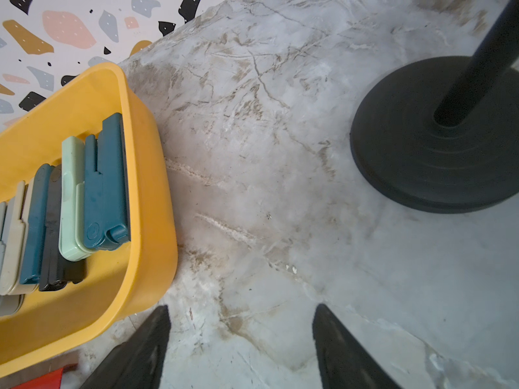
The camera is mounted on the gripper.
### what's the forward distance to the yellow box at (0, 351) from the fingertips along the approach axis
[inches] Just the number.
3.3

### Determine the left-right offset of the yellow box from the fingertips. [inches] Just the number. Count right as positive.
-11.1

### In the wrist cam view, is the yellow box up or down from where the gripper points, and by how much, in inches? Just the number. Count up as positive.
-7.1

